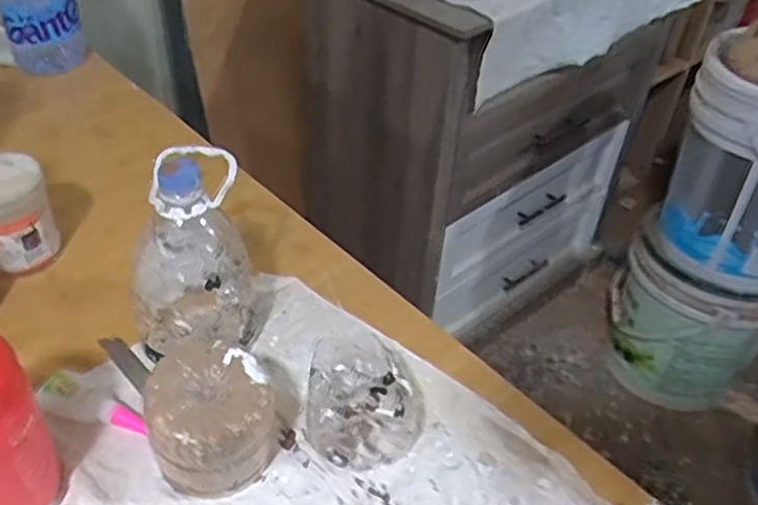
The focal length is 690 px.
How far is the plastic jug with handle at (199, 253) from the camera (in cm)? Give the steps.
Edge pixels: (185, 145), (212, 336)
Real size ≈ 15.2 cm
Size in the image = √((212 − 185)² + (336 − 145)²) = 193 px
Distance = focal length × real size ÷ size in the image = 690 × 15.2 ÷ 193 = 54.3 cm
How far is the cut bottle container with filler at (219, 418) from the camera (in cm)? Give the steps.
Edge pixels: (207, 341), (207, 498)
Real size ≈ 10.9 cm
Size in the image = 498 − 341 = 157 px
Distance = focal length × real size ÷ size in the image = 690 × 10.9 ÷ 157 = 47.9 cm
